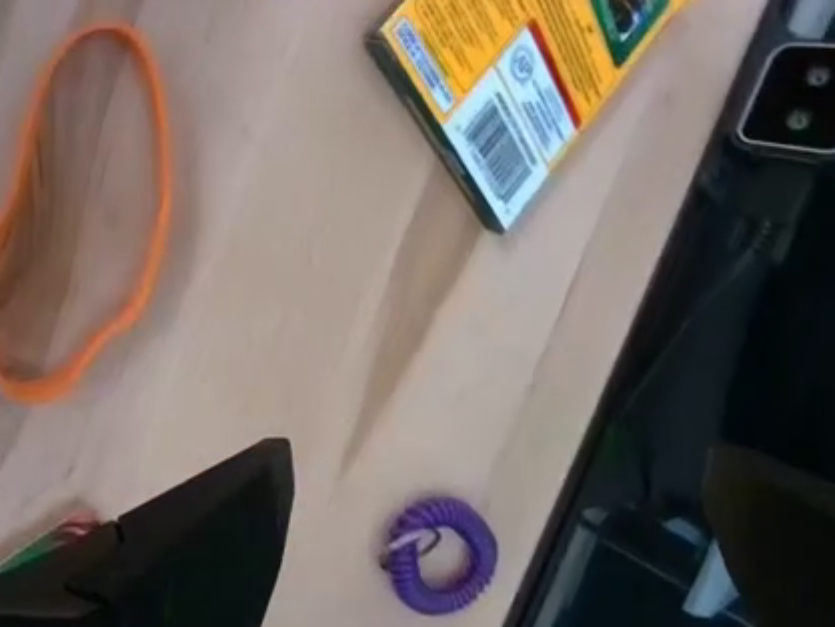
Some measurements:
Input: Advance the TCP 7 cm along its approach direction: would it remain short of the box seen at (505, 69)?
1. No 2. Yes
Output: 2.
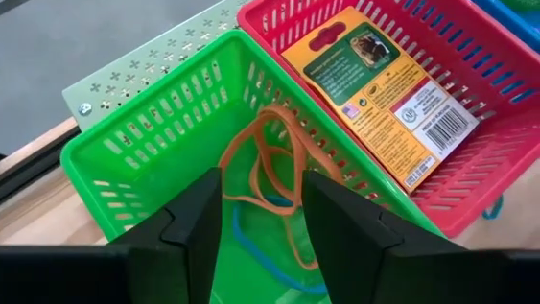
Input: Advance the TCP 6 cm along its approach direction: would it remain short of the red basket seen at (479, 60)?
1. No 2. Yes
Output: 2.
